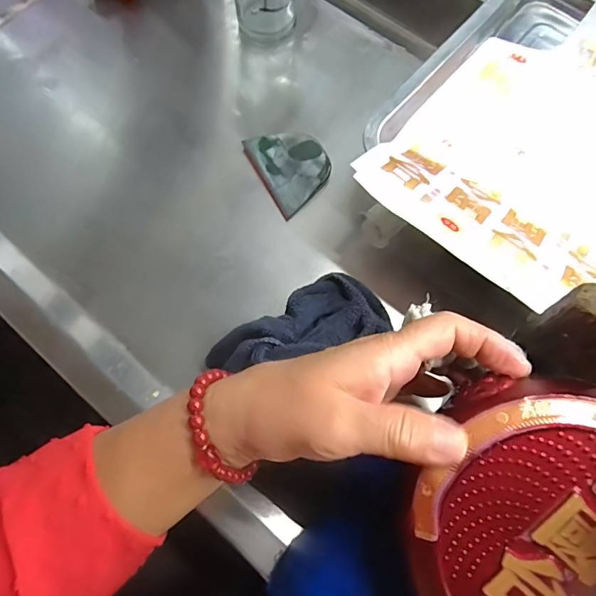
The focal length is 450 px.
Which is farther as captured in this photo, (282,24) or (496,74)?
(282,24)

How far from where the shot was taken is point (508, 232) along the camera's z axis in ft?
0.975

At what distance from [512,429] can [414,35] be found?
44.4cm

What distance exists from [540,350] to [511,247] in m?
0.077

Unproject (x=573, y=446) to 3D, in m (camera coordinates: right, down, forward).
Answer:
(0.117, 0.063, 0.192)

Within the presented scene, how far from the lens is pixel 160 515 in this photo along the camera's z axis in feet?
0.824

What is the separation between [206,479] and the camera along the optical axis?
0.817 feet

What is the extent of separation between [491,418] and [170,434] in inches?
6.08

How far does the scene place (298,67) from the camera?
0.465m

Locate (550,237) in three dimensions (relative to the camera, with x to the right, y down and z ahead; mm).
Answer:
(174, -42, 311)

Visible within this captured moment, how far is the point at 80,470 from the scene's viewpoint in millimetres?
235

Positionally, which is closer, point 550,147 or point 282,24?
point 550,147

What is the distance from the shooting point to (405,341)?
0.215 meters

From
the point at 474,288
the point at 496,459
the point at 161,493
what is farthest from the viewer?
the point at 474,288

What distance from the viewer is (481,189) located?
0.322 meters

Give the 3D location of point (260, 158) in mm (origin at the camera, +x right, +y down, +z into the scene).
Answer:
(-33, -122, 392)

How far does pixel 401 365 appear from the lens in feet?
0.692

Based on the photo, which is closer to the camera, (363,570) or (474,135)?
(363,570)

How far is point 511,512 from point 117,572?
0.215 meters

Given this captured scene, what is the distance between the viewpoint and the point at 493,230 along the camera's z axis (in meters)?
0.293

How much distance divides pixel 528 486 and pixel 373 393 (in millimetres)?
76

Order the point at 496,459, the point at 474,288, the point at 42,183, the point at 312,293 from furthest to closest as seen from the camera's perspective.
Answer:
the point at 42,183, the point at 474,288, the point at 312,293, the point at 496,459

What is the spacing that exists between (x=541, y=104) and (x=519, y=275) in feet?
0.559
